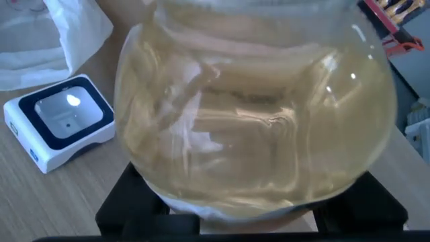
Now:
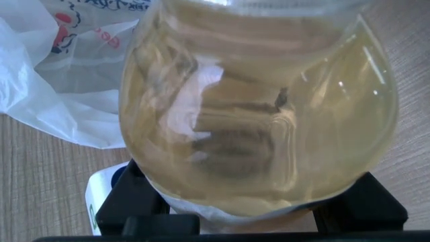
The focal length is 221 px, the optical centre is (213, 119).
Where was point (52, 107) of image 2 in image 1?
out of view
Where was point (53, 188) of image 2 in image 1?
out of view
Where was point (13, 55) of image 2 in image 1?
out of view
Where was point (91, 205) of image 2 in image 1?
[10, 122]
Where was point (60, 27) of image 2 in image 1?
out of view
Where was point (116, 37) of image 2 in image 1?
out of view
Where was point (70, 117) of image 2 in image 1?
out of view
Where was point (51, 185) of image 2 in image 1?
out of view
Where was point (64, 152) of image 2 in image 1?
out of view
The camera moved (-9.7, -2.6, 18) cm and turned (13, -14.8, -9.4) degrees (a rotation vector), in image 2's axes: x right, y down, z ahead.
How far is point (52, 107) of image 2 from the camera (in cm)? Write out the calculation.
Match in image 1: out of view, so can't triangulate
Depth by eye: about 18.1 cm
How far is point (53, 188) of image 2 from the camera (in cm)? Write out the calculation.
Match in image 1: out of view, so can't triangulate
Depth by eye: about 18.4 cm
